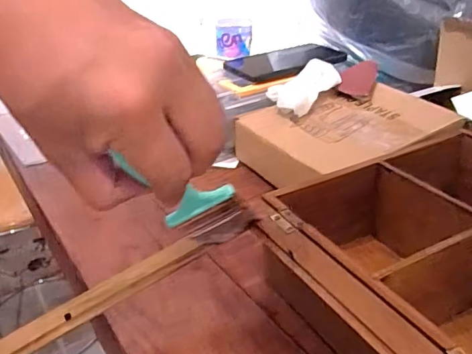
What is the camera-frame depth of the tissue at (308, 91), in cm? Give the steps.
Edges: (277, 107), (335, 68)
Physical size parallel to the image plane ~ 8.5 cm
Size in the image = sqrt((335 - 277)**2 + (107 - 68)**2) = 70 px
Focal length ~ 470 px
Depth = focal length * physical size / size in the image = 470 * 8.5 / 70 = 57.1 cm
